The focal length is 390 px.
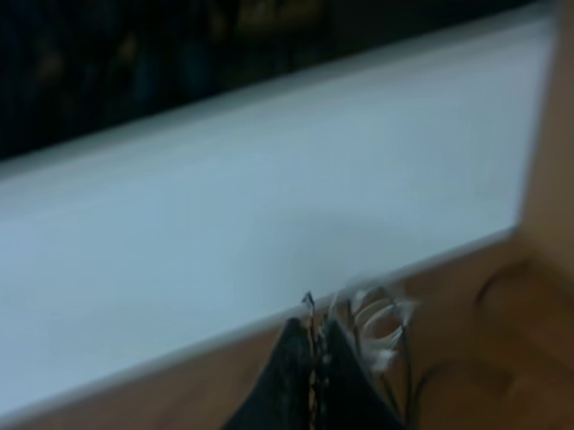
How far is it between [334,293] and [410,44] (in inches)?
16.16

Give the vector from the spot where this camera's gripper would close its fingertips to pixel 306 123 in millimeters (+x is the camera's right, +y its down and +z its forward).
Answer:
(21, -148, 387)

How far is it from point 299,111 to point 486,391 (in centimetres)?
44.0

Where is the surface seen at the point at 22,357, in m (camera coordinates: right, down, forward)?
(-0.394, 0.213, 0.592)

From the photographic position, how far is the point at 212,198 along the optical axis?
1.677 ft

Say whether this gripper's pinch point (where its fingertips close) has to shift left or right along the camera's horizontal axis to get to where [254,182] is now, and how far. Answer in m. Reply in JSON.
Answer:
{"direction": "left", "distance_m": 0.046}

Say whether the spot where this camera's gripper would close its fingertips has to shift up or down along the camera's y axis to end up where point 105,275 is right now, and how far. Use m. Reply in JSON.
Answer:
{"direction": "down", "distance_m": 0.048}

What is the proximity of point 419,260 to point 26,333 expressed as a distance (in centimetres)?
62.7

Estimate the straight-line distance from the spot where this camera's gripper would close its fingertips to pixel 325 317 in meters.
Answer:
0.568

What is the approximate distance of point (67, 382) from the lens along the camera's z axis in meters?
0.649

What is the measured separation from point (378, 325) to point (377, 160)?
264mm

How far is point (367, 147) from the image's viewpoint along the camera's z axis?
52.4cm

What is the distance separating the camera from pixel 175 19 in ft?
1.420

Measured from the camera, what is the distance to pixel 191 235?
53.8 cm

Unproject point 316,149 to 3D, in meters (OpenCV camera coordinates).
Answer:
(0.039, -0.085, 0.507)

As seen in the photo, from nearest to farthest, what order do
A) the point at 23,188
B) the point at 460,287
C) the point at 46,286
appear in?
1. the point at 23,188
2. the point at 46,286
3. the point at 460,287

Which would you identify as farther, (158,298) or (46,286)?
(158,298)

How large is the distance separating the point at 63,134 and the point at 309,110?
0.287 m

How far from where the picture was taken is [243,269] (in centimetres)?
59.8

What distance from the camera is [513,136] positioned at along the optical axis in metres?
0.576

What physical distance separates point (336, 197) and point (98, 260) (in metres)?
0.334

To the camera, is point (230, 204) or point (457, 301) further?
point (457, 301)

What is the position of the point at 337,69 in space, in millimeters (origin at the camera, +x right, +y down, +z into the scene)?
(62, -176, 465)

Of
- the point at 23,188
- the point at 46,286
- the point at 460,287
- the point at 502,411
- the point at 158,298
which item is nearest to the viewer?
the point at 23,188

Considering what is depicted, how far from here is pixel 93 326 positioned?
0.590 metres

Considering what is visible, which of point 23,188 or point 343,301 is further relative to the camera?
point 343,301

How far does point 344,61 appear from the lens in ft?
1.543
